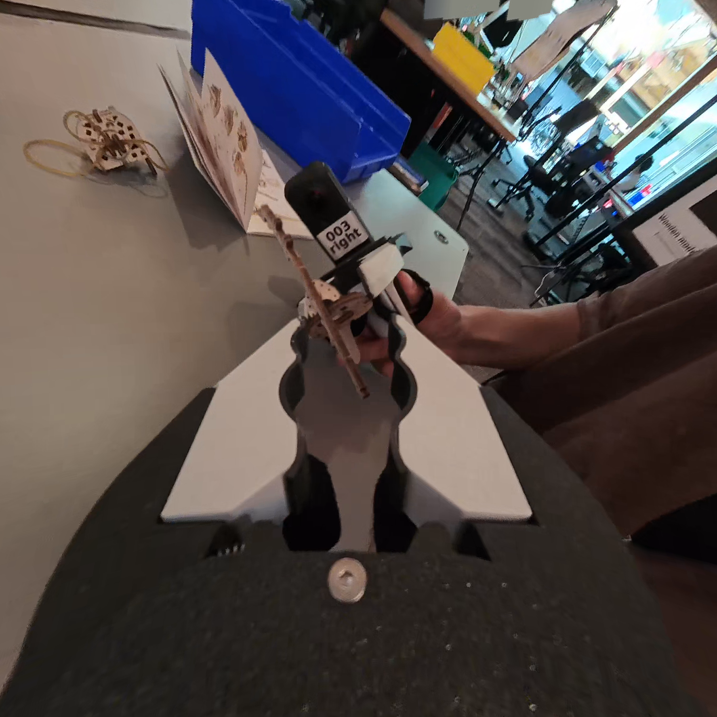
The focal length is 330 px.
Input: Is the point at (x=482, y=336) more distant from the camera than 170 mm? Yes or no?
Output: yes
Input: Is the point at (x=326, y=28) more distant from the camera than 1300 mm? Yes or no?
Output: yes
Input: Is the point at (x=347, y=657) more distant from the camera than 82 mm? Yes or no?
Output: no
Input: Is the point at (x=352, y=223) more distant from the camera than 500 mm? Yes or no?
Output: no
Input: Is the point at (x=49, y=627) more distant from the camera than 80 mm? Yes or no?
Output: no
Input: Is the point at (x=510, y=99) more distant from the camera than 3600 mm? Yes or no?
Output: no
